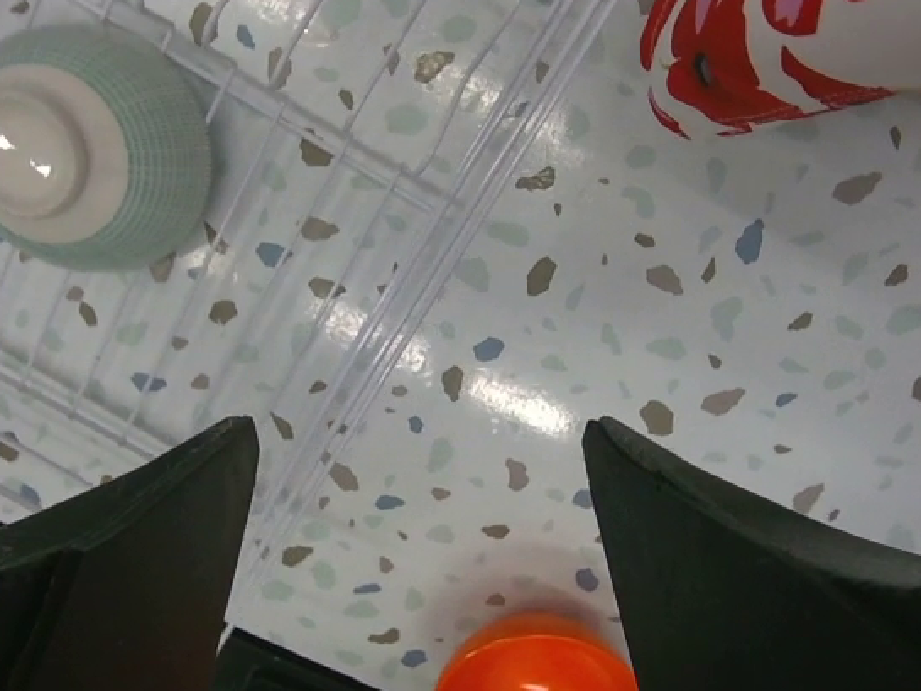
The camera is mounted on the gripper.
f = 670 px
Out of the orange bowl near (x=533, y=678) and the patterned bowl near (x=81, y=149), which is closer to where the gripper's fingertips are? The patterned bowl.
With the orange bowl near (x=533, y=678) as reference, answer right or left: where is the pale green bowl near (x=152, y=103) in the image? Left.
Assuming the pale green bowl near (x=152, y=103) stays put, should the orange bowl near (x=533, y=678) be carried down or up in the picture to reach it? Up.
